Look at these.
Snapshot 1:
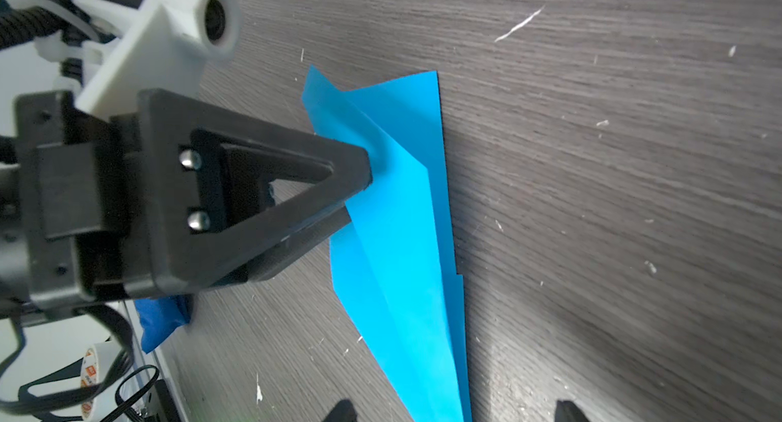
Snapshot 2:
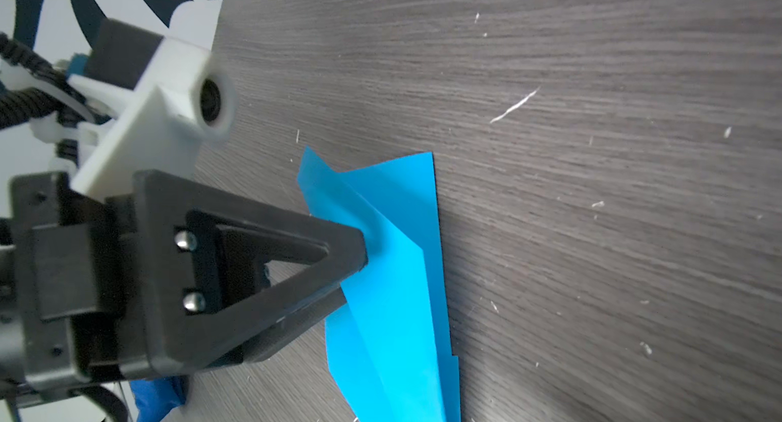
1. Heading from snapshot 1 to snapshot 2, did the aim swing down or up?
up
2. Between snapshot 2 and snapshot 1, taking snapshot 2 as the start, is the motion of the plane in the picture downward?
no
